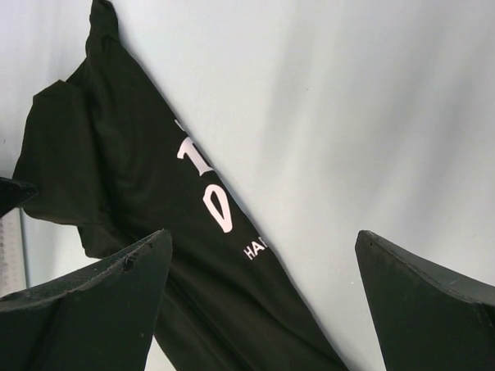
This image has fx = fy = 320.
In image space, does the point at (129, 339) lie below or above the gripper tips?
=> below
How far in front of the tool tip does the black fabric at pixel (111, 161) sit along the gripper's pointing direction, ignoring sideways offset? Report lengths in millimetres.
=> 190 mm
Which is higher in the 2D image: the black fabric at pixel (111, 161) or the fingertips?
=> the black fabric at pixel (111, 161)
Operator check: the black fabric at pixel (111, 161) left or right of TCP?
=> left
